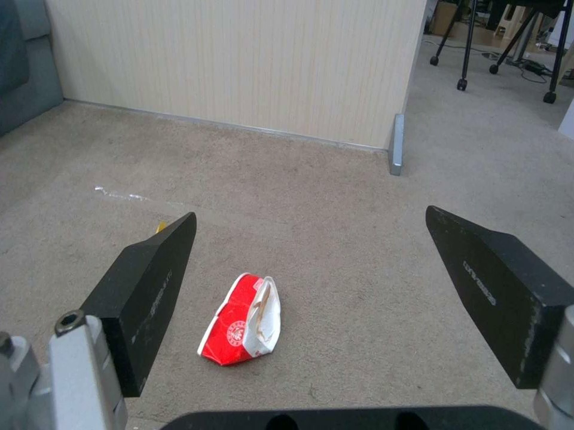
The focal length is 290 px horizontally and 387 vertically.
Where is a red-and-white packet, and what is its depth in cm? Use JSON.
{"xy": [244, 329], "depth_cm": 49.1}
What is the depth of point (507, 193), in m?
0.95
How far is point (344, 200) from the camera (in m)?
0.82
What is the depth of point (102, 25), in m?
0.97
